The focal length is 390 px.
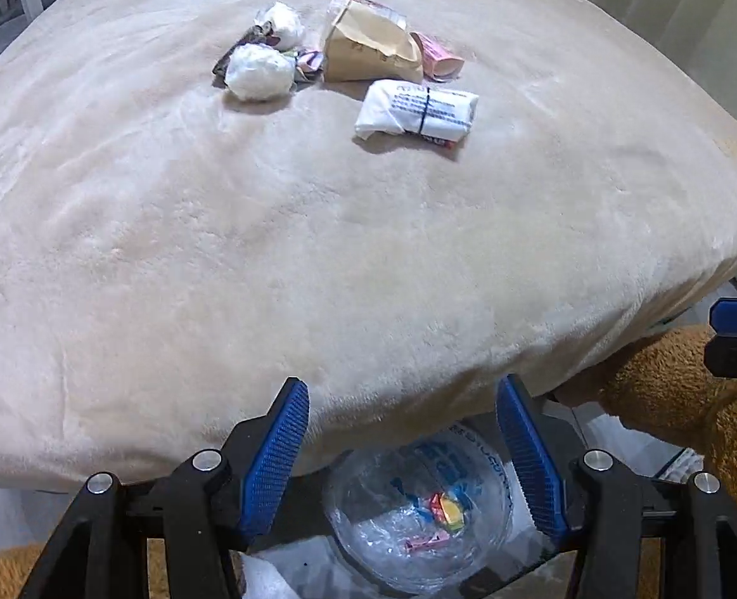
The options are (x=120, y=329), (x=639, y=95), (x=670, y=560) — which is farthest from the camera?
(x=639, y=95)

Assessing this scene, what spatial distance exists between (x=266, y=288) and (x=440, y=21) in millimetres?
411

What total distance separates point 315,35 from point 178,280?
30.4cm

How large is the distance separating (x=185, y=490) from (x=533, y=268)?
244 millimetres

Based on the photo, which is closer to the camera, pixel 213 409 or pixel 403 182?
pixel 213 409

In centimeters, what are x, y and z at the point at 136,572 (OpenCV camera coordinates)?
(-4.9, 5.6, 5.5)

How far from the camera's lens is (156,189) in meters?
0.213

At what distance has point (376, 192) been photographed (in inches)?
9.75

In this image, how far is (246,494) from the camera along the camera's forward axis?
0.235 ft

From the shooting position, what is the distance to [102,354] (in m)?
0.181

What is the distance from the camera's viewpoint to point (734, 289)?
36.47 inches

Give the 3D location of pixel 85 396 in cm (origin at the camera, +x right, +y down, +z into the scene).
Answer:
(-15.9, 5.4, 17.1)

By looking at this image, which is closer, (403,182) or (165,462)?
(165,462)

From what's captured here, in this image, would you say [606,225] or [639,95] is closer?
[606,225]

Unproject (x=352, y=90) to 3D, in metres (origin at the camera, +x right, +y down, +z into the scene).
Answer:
(-0.016, -0.172, 0.291)

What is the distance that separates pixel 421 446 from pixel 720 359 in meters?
0.557

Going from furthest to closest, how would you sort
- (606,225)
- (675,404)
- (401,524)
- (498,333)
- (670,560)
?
(401,524), (675,404), (606,225), (498,333), (670,560)

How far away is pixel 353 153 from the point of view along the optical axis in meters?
0.255

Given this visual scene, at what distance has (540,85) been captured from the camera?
0.342m

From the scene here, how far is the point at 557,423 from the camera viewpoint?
0.088 metres

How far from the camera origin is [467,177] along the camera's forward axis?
10.43 inches

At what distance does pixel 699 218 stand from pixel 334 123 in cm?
39.0

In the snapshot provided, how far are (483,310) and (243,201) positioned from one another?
16.3cm
